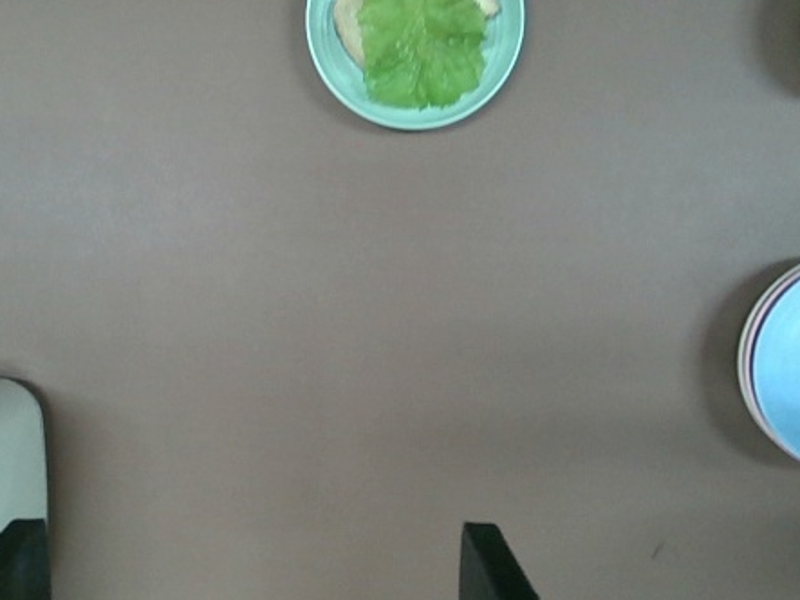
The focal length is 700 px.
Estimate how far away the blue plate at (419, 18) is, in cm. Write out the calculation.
True size ~ 20.0 cm
Opposite edges: (306, 18), (524, 18)
Size in the image = 524 - 306 = 218 px
Distance from the camera = focal length * true size / size in the image = 700 * 20.0 / 218 = 64.2 cm
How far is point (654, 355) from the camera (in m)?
0.673
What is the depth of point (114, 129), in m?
0.675
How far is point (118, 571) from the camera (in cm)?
70.0
